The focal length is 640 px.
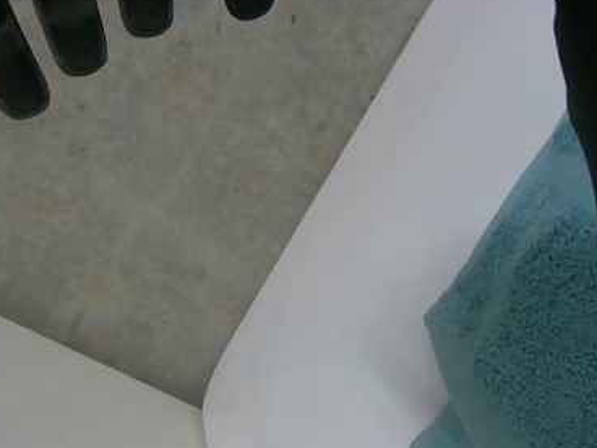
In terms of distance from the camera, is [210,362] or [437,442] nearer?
[437,442]

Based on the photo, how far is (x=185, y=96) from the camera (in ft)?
1.840

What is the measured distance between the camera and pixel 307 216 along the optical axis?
0.588m

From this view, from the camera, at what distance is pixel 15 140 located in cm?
53.7

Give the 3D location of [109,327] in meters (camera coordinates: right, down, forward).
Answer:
(-0.177, 0.096, 0.584)

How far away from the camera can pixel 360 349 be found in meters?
0.366

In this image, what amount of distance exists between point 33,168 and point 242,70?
201mm

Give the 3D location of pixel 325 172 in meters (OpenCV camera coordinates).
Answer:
(0.024, -0.047, 0.599)

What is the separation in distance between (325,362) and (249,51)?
29.8cm

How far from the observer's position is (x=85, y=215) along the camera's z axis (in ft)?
1.840

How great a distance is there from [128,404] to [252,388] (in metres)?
0.114

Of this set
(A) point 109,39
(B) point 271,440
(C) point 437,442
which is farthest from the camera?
(A) point 109,39

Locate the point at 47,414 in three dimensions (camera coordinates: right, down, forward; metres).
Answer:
(-0.181, 0.138, 0.445)

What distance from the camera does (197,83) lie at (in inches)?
22.08

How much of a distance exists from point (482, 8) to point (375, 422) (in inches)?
12.32

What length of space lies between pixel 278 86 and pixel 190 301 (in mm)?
214

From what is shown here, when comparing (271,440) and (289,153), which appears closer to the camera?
(271,440)

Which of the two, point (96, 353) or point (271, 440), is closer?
point (271, 440)

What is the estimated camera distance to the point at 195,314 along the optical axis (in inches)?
23.61

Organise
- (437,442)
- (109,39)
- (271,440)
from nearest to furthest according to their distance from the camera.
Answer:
(437,442) → (271,440) → (109,39)

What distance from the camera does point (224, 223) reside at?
0.589 meters

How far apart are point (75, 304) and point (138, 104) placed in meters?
0.191

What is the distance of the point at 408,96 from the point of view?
517 millimetres
